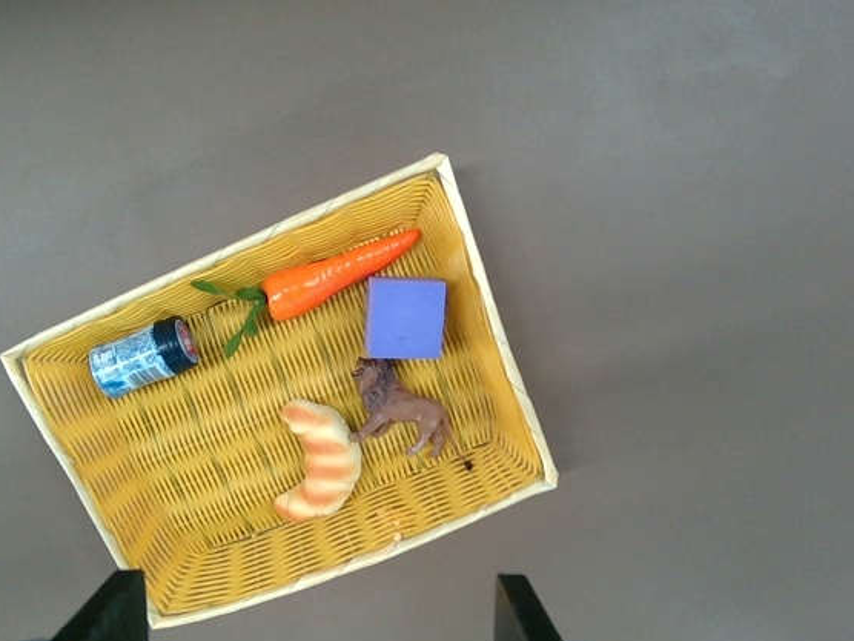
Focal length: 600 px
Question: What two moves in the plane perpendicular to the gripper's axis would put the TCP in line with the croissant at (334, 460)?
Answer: Left by 14 millimetres and down by 61 millimetres.

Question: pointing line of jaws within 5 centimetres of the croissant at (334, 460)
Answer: No.

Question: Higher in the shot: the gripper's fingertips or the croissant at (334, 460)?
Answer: The croissant at (334, 460).

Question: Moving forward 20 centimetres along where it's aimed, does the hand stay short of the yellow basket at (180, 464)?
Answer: Yes.

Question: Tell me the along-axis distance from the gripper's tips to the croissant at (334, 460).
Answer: 358 millimetres.

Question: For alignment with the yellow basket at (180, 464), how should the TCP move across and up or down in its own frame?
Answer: Left by 161 millimetres and down by 75 millimetres.

